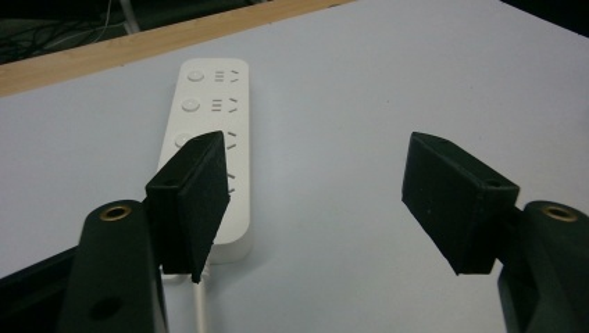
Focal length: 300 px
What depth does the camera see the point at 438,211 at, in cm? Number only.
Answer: 8.9
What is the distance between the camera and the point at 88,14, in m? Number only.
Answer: 1.429
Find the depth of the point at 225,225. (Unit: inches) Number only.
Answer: 7.7
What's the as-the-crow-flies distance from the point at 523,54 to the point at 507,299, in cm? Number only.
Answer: 48.1
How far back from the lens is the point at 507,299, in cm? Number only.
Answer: 7.0
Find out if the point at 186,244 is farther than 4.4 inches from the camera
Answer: No
